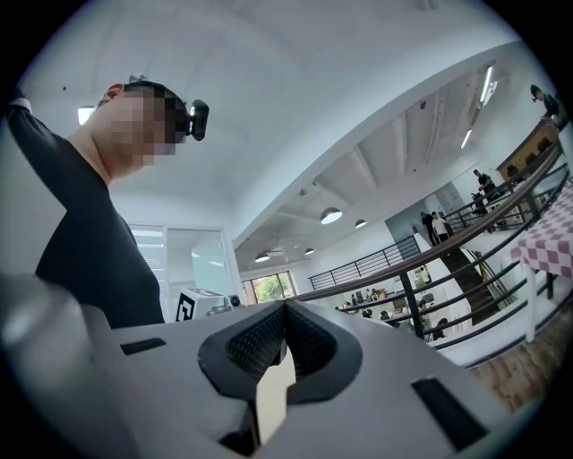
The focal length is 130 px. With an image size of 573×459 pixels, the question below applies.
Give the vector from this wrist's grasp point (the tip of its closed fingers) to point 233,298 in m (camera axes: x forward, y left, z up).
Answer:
(0.106, 0.084, -0.060)

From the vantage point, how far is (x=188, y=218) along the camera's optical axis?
197.2cm

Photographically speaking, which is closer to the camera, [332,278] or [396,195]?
[396,195]

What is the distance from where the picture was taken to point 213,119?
5.215ft

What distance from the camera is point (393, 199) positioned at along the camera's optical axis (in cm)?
529.0

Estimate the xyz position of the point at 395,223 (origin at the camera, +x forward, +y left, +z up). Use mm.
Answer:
(5503, -5359, 498)

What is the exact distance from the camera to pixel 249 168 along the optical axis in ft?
7.378

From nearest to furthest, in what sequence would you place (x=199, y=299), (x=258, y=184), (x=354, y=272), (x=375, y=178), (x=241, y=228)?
(x=199, y=299) → (x=258, y=184) → (x=241, y=228) → (x=375, y=178) → (x=354, y=272)

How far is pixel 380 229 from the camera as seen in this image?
6014 mm

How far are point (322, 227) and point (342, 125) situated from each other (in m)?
6.435

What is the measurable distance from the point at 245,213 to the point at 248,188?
17.52 inches

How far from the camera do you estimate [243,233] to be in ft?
7.663

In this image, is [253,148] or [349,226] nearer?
[253,148]

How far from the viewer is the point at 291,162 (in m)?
1.547

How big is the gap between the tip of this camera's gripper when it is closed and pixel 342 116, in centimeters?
171.8

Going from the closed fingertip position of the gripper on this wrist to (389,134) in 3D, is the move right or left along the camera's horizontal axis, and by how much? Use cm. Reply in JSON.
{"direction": "right", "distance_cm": 306.9}

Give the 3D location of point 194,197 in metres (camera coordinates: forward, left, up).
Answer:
(2.196, 1.694, 0.676)

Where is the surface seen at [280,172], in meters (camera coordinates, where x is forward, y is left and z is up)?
(1.673, 0.063, 0.803)

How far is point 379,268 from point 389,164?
4897 millimetres

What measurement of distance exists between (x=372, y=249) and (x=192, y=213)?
748.8cm

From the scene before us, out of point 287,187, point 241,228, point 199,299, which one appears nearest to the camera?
point 199,299

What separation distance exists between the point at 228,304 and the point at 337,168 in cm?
470.3

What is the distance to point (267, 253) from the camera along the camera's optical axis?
538.0 cm

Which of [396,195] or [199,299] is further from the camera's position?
[396,195]

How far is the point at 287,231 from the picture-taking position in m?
6.693

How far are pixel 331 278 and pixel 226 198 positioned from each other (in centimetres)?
696.5

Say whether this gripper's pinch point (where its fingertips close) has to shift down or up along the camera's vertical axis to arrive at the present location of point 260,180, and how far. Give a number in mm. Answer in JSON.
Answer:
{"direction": "up", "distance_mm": 874}
